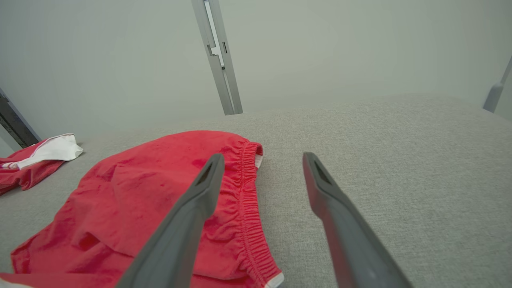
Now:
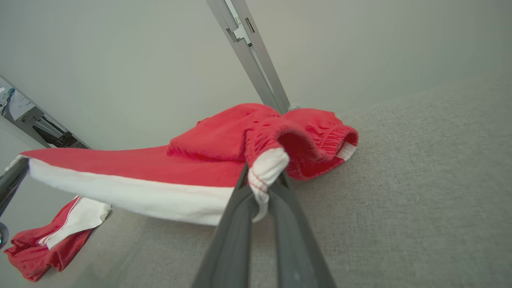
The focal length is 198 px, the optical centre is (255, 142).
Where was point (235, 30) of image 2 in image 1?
[212, 48]
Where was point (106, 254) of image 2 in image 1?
[87, 170]
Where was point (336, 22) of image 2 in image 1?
[280, 61]
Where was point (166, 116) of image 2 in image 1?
[131, 102]
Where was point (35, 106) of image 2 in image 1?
out of view
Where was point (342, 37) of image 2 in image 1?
[283, 72]
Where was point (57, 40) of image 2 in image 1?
[45, 10]
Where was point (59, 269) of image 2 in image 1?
[25, 187]
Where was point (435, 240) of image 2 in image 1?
[303, 140]
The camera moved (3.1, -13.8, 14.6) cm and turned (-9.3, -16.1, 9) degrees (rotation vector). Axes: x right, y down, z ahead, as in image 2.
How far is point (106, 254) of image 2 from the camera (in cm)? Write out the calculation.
In image 1: (87, 170)
Lens distortion: too large to triangulate
Depth: about 28.3 cm
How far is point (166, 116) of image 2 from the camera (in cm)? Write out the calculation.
In image 1: (131, 102)
Lens distortion: small
With the camera's turn undone = (131, 102) rotated by (9.3, 16.1, -9) degrees = (189, 89)
Shift in y = 89 - 116 = -27 px
Pixels from centre = 89 - 142 = -53 px
Depth = (focal length * move down - pixels from centre * move ahead) / shift = (198 * (-13.8) - (-53) * 14.6) / (-27) = (-2732.4 - (-773.8)) / (-27) = -1958.6 / (-27) = 72.5 cm
